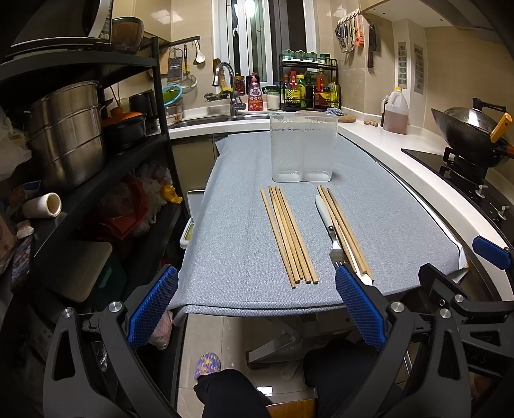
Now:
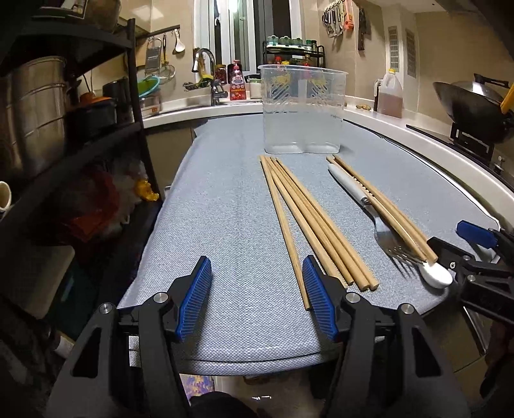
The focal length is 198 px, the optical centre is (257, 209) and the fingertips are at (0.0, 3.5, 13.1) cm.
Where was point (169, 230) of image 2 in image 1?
[207, 241]
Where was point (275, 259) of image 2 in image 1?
[265, 261]
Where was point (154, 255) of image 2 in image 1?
[199, 256]
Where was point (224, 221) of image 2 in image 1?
[239, 237]
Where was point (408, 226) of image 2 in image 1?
[354, 248]
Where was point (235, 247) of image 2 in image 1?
[245, 253]
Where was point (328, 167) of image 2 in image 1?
[315, 197]
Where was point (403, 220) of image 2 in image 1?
[352, 244]
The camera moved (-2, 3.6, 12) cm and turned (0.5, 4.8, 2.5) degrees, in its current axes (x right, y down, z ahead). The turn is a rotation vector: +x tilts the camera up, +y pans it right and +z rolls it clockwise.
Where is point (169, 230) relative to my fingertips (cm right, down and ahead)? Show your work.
In image 1: (207, 241)
Lens distortion: too large to triangulate
Depth by eye ≈ 16.6 cm
Right of the camera ≈ -8.0 cm
Down from the camera ≈ 1.9 cm
Offset = (right, down, depth) - fingertips = (-8.0, 1.9, 16.6) - (0.0, 3.5, 13.1) = (-8.0, -1.6, 3.5) cm
If I closed now, would that point be between the fingertips? no
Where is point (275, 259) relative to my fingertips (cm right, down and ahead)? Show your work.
In image 1: (265, 261)
Lens distortion: small
Without the rotation = (265, 261) rotated by (-0.5, -4.8, -2.5) degrees = (251, 263)
Shift in x = 251 - 275 = -24 px
Pixels from centre = 251 - 257 = -6 px
Depth = (focal length * move right - pixels from centre * move ahead) / shift = (198 * (-2) - (-6) * 12) / (-24) = (-396 - (-72)) / (-24) = -324 / (-24) = 13.5 cm
Right of the camera = (x - centre x) * depth / focal length = (275 - 257) * 13.5 / 198 = 1.2 cm
Down from the camera = (y - centre y) * depth / focal length = (259 - 209) * 13.5 / 198 = 3.4 cm
Offset = (right, down, depth) - fingertips = (1.2, 3.4, 13.5) - (0.0, 3.5, 13.1) = (1.2, -0.1, 0.4) cm
If I closed now, would that point be between the fingertips? yes
